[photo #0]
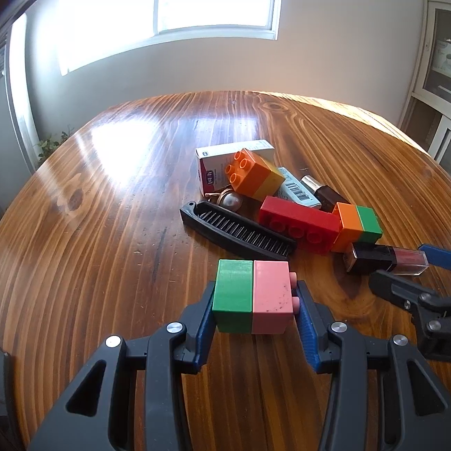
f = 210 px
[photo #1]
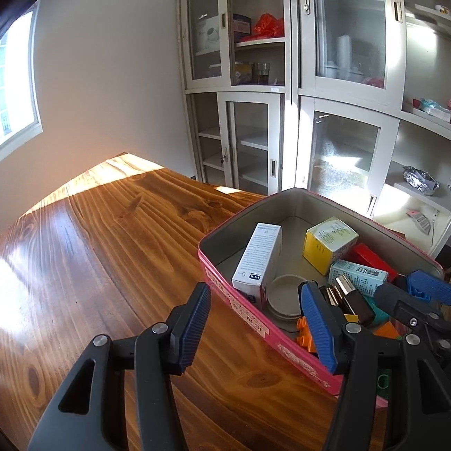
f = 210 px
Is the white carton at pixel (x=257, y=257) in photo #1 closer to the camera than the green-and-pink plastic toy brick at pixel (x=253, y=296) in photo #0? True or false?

false

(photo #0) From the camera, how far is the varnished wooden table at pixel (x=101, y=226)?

about 17.8cm

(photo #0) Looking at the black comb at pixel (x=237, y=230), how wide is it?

about 3.0cm

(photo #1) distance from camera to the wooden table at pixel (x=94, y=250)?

about 28.9cm

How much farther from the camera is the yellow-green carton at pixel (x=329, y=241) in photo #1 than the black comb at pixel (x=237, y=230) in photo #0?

5.9cm

